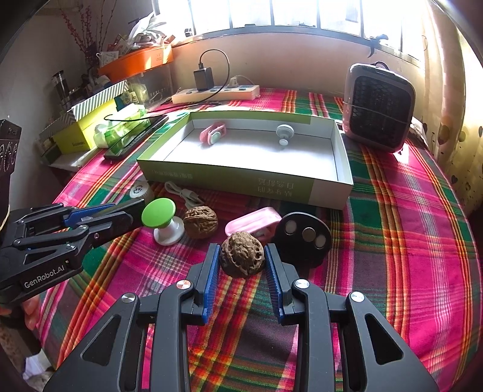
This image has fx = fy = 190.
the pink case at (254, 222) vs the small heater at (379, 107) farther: small heater
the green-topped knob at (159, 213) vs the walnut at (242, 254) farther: green-topped knob
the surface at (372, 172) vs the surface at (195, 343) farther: surface at (372, 172)
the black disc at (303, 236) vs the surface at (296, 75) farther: surface at (296, 75)
